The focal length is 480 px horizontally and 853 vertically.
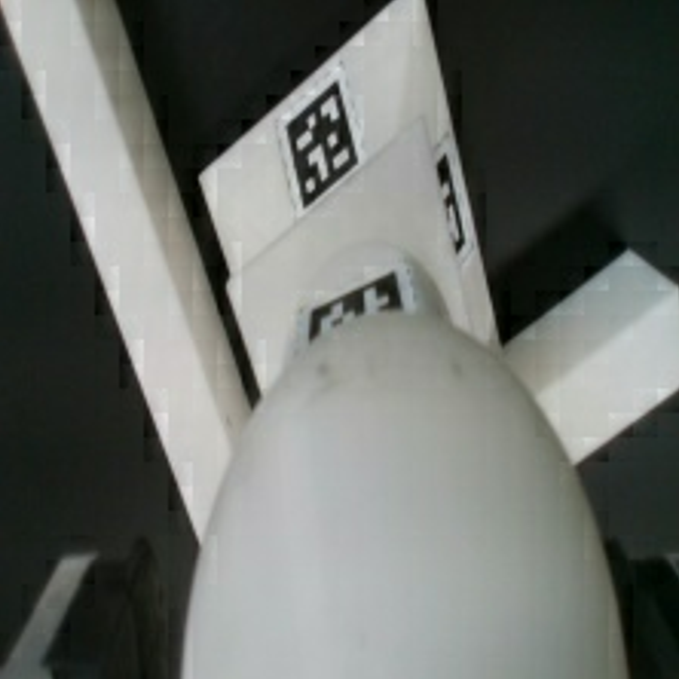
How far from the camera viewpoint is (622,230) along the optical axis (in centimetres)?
18.8

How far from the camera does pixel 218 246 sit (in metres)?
0.186

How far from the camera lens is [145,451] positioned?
7.96 inches

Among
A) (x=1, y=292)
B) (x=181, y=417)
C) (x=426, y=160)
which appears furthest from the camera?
(x=1, y=292)

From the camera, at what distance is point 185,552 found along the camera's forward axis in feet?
0.694

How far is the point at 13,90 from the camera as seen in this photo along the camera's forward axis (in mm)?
175

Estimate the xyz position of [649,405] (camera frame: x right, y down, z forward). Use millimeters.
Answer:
(108, 13, 167)

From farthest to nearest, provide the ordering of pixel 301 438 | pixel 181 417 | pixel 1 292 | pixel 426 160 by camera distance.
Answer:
pixel 1 292
pixel 181 417
pixel 426 160
pixel 301 438

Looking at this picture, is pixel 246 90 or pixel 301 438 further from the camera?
pixel 246 90

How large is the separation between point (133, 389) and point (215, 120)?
0.233 ft

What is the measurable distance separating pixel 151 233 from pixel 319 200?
54 mm

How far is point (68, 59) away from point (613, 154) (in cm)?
18.8

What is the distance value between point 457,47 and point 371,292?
92mm

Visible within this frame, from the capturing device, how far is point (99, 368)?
195mm

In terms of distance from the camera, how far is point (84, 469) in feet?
0.667

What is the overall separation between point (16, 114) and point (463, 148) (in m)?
0.164

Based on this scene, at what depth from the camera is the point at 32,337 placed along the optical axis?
192mm

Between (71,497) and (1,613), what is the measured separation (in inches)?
1.98

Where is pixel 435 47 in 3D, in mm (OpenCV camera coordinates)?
(35, -59, 174)

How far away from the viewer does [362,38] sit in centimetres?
16.3

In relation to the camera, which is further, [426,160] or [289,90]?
[289,90]

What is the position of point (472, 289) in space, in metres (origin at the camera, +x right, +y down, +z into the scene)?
(0.049, -0.010, 0.176)
